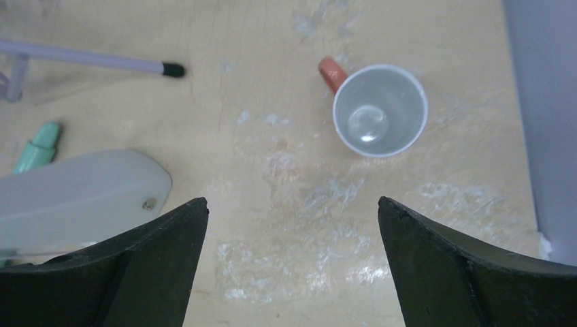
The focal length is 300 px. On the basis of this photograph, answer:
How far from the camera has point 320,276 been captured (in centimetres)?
37.0

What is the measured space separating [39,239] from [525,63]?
54.0cm

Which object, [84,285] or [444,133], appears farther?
[444,133]

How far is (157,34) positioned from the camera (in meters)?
0.39

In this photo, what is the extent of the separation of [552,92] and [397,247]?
32.7 cm

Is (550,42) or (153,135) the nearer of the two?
(550,42)

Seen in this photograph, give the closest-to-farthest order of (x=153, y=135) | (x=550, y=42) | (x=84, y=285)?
(x=84, y=285) < (x=550, y=42) < (x=153, y=135)

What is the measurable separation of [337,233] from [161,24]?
35.8cm

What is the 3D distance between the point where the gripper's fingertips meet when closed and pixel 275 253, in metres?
0.24

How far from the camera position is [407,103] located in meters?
0.28

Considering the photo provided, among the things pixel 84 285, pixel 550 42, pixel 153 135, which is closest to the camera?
pixel 84 285

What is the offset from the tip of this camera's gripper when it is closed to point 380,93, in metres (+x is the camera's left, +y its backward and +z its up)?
(-0.094, -0.164, 0.104)

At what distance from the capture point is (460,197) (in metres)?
0.35

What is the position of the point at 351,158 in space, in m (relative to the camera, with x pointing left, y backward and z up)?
(-0.070, -0.362, 0.011)

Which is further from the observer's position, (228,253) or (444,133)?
(228,253)

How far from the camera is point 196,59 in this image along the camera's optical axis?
386 millimetres

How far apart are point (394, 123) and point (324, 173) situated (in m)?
0.10

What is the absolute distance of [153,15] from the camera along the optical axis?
1.290 ft

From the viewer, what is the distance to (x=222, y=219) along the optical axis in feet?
1.26

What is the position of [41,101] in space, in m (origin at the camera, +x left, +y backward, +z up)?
(0.362, -0.418, 0.095)

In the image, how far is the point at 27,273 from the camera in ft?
0.17

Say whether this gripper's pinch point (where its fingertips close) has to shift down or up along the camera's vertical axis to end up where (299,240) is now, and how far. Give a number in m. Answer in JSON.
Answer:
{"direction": "down", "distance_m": 0.065}

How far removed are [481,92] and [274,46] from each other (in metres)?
0.25

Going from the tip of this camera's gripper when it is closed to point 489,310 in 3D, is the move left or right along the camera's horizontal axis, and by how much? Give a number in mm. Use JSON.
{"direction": "right", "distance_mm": 45}

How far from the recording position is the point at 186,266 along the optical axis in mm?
120

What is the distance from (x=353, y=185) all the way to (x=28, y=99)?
0.47m

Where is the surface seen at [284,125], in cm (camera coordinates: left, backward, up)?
(1.2, -37.2, 5.3)
